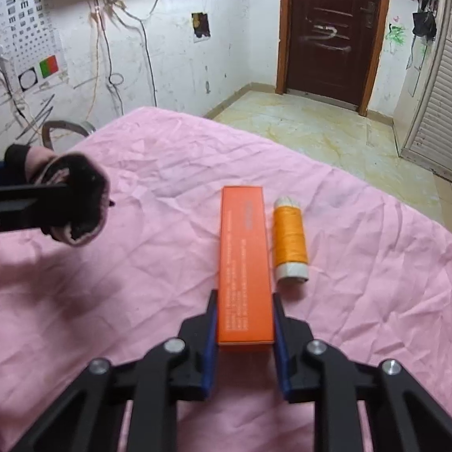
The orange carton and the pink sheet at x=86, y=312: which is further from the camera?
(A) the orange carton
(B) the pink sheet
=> (B)
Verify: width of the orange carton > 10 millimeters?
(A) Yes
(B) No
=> (A)
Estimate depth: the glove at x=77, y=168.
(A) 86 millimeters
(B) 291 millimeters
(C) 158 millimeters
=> (A)
